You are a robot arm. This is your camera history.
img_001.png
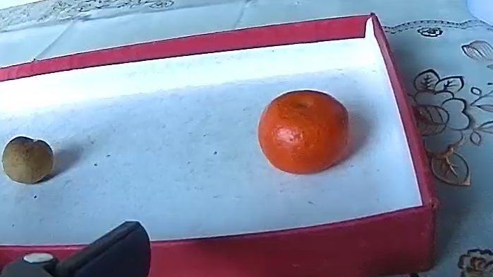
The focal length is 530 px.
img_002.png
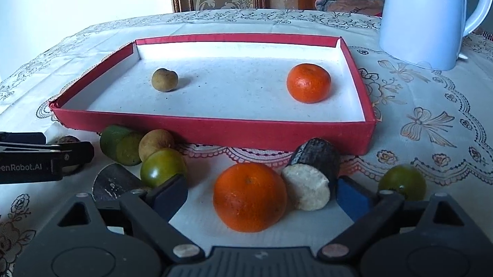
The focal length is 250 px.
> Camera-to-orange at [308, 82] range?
About 23.3 cm
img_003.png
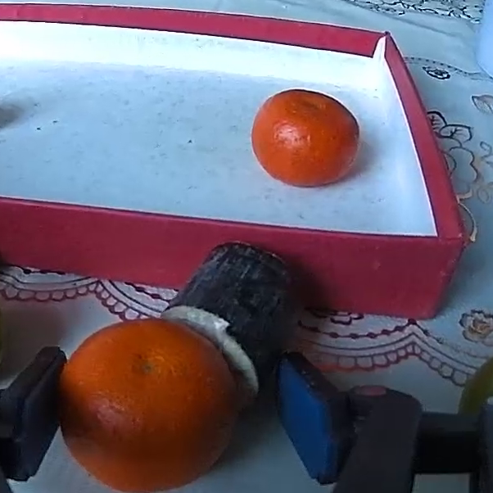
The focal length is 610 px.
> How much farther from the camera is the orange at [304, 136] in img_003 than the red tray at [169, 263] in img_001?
5.0 cm
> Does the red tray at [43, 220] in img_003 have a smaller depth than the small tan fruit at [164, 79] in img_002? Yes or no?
Yes
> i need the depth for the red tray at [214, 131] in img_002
About 19.0 cm
